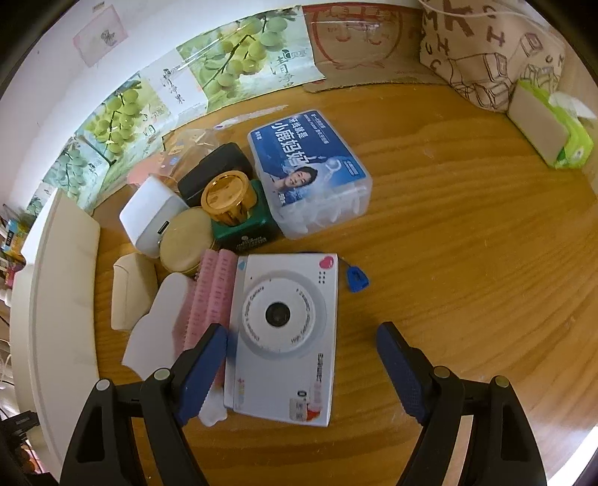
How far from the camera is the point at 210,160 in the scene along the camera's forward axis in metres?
0.159

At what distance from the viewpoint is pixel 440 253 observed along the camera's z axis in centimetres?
12.7

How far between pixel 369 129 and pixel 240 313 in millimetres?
179

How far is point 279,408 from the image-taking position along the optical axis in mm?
97

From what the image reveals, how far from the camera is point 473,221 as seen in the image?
5.07 inches

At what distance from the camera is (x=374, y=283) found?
13.0cm

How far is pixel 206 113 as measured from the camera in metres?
0.234

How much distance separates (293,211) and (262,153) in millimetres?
51

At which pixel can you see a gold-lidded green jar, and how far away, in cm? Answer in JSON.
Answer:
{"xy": [234, 206], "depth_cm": 11.5}

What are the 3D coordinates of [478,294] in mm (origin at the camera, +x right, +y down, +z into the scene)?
(111, 19, 114)

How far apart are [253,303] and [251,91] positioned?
10.63 inches

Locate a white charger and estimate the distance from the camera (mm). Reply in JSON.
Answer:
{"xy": [151, 217], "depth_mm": 146}

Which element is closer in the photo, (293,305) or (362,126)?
(293,305)

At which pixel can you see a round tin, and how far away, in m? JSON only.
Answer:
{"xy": [187, 243], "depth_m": 0.145}

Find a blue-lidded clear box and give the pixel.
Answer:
(310, 172)

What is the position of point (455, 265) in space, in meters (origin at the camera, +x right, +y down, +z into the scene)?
(0.097, 0.001, 0.123)

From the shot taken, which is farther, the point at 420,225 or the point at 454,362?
the point at 420,225

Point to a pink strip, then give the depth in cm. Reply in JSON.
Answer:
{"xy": [213, 296], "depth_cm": 12.2}

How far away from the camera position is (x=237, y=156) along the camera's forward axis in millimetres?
156

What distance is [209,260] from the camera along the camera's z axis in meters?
0.130

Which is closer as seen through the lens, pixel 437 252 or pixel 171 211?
pixel 437 252

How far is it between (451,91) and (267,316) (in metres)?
0.319

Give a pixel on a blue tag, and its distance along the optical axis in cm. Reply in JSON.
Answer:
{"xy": [357, 279], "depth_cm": 12.9}
